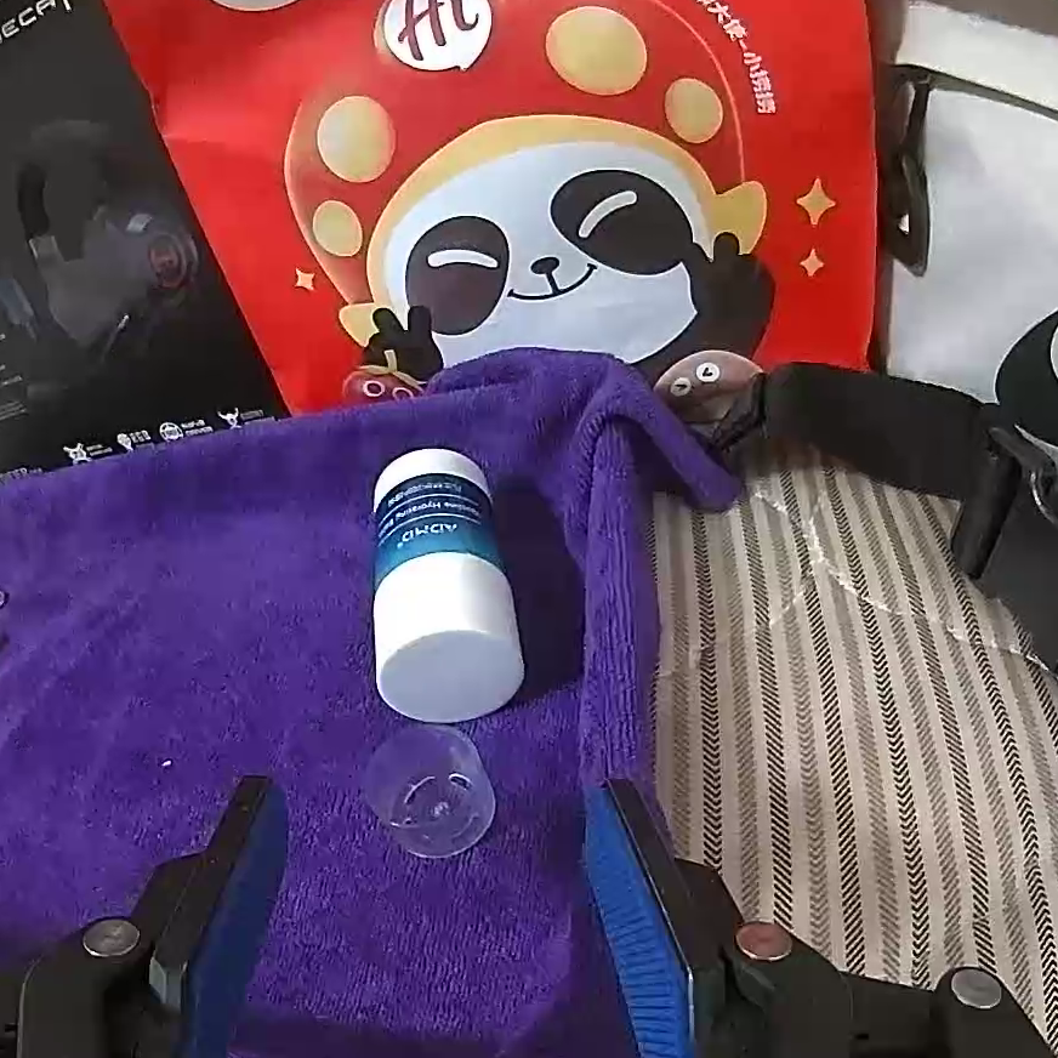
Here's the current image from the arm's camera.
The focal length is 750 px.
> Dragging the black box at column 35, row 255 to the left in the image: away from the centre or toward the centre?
Away from the centre
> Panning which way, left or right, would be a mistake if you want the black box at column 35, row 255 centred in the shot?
Right
